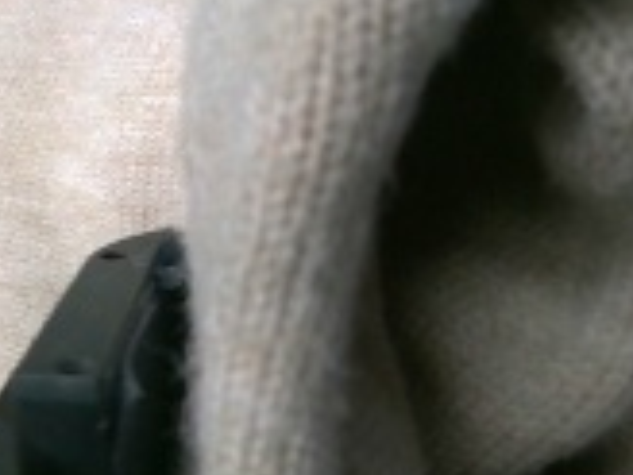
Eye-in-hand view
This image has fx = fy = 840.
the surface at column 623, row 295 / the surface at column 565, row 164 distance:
1 cm
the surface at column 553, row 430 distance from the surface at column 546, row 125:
2 cm
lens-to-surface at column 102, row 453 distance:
7 cm
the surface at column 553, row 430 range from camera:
6 cm
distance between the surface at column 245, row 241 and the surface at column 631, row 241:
3 cm
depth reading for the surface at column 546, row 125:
6 cm
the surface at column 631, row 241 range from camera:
6 cm
